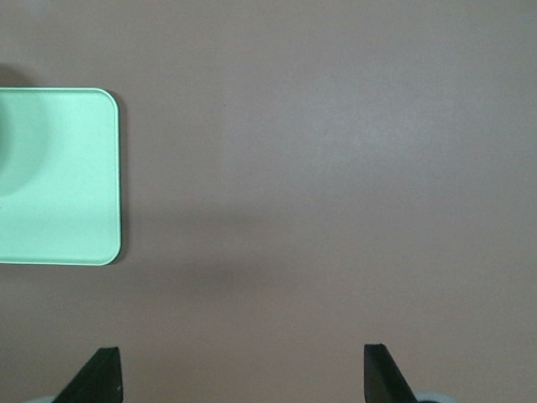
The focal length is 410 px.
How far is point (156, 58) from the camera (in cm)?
60.6
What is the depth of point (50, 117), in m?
0.617
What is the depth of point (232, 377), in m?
0.646
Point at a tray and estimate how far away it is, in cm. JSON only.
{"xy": [41, 204], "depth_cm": 63.0}
